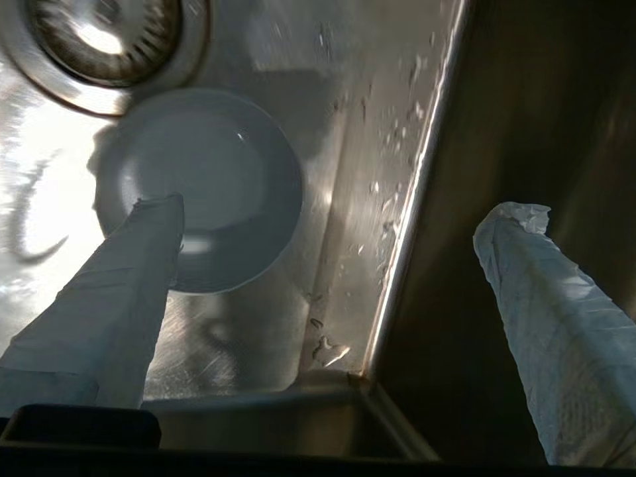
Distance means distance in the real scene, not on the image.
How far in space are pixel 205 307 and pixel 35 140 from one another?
153 mm

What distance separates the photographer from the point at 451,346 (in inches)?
12.48

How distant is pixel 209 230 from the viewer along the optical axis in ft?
0.957

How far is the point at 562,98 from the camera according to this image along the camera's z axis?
252mm

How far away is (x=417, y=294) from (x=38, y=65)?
0.990 feet

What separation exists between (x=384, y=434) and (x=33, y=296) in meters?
0.282

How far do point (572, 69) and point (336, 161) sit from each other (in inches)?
6.00

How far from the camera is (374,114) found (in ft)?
1.044

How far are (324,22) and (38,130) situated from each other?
0.194 meters

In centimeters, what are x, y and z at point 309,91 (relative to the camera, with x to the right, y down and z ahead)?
(-0.7, -10.2, 29.6)

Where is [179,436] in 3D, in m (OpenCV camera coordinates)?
(-0.103, 0.147, 0.308)

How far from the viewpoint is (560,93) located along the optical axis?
253 millimetres

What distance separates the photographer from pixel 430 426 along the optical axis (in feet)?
1.085

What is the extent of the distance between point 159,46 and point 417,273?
24.7cm

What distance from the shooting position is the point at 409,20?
0.309m

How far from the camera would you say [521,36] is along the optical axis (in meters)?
0.275

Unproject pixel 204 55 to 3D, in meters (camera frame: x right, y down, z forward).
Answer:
(-0.072, -0.116, 0.265)

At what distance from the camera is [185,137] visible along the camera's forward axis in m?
0.273
